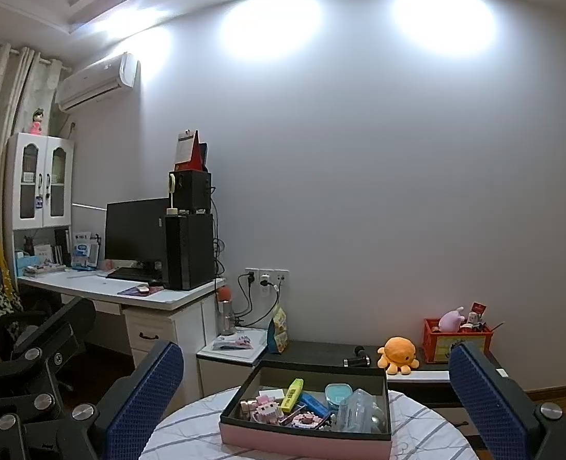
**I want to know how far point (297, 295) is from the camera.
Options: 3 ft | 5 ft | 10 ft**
5 ft

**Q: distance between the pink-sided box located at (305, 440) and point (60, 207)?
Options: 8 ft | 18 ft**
8 ft

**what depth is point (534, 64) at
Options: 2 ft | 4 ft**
4 ft

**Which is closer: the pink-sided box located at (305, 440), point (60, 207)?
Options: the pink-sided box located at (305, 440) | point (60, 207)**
the pink-sided box located at (305, 440)

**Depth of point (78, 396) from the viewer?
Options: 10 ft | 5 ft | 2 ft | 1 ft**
5 ft

